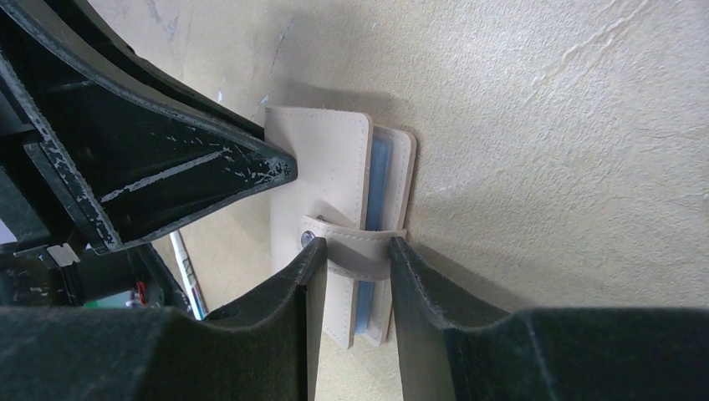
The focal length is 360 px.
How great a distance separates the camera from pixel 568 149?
106mm

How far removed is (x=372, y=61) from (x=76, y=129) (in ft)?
0.36

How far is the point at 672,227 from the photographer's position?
93mm

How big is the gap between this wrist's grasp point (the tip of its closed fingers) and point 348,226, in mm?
10

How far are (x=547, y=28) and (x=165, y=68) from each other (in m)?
0.29

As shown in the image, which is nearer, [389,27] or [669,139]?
[669,139]

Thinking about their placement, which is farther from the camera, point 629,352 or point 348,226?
point 348,226

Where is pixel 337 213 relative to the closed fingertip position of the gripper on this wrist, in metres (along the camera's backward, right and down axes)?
(-0.010, -0.009, -0.012)

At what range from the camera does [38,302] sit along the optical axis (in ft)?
1.16

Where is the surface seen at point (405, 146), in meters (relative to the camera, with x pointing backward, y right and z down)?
(-0.140, 0.017, -0.023)

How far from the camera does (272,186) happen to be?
16.9 cm

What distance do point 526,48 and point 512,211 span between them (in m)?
0.05

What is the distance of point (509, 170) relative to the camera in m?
0.12

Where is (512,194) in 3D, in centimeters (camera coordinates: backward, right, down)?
(-12.0, 5.0, -0.4)

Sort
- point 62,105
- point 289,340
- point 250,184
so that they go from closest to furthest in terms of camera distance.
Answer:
1. point 289,340
2. point 62,105
3. point 250,184

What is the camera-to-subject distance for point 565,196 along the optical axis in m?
0.11

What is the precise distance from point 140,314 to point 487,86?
0.12 metres

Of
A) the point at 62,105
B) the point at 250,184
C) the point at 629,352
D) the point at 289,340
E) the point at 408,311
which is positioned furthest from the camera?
the point at 250,184

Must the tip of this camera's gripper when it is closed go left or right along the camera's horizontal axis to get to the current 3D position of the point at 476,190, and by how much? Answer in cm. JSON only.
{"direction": "right", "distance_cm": 4.2}

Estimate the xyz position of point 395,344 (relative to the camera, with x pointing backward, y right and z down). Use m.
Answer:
(-0.173, 0.016, 0.066)

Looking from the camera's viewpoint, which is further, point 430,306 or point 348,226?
point 348,226

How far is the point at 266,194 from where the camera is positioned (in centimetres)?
22.5

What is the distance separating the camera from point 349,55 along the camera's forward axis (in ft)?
0.52

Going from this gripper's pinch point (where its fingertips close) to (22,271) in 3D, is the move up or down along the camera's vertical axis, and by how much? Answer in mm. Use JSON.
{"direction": "down", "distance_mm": 49}

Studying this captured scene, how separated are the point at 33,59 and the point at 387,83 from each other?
0.385 ft

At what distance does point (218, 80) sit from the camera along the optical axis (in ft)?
0.79

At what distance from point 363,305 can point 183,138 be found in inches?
4.08
